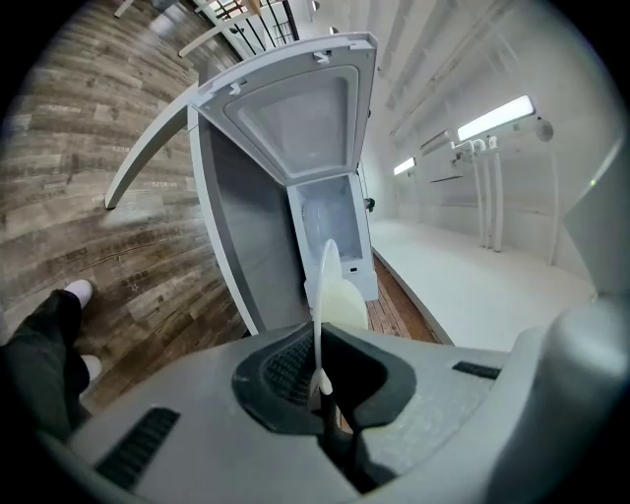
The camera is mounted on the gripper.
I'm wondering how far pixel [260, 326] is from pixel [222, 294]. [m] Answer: Just about 1.011 metres.
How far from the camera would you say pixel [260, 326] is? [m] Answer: The depth is 0.261 metres.
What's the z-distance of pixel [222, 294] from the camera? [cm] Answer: About 103.2 centimetres from the camera.
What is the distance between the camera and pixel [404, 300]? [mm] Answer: 1169 millimetres or so.
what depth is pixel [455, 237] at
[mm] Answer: About 1893 millimetres.
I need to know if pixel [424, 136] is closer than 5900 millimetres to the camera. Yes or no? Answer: yes
